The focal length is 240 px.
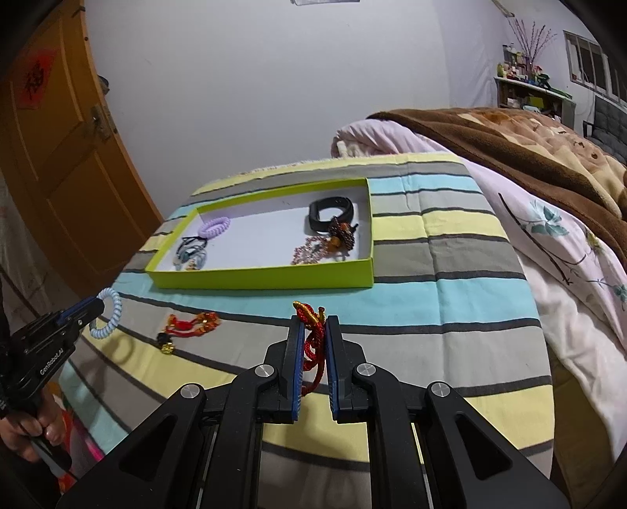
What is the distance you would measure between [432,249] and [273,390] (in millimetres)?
203

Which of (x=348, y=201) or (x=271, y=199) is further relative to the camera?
(x=271, y=199)

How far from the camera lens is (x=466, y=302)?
0.167m

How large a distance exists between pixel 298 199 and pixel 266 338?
0.201m

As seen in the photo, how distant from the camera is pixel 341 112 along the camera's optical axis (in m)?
1.200

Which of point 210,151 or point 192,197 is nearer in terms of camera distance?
point 192,197

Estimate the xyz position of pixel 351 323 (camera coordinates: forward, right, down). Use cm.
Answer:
(18.7, 3.2, 4.9)

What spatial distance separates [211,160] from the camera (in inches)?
46.36

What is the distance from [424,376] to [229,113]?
135.9 centimetres

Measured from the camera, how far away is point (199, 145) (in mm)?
1106

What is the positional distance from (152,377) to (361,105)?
5.036 ft

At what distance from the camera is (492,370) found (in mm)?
122

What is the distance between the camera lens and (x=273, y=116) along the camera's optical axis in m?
1.128

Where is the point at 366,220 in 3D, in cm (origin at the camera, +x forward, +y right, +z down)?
(27.6, 6.4, -5.0)

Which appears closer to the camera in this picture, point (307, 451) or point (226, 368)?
point (307, 451)

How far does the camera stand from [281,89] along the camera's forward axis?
40.88 inches

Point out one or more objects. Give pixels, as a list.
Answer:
- brown blanket [510, 145]
- brown beaded bracelet [343, 235]
- red cord bracelet [312, 329]
- pink beaded bracelet [312, 251]
- black wristband [331, 213]

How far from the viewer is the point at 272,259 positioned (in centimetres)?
26.5
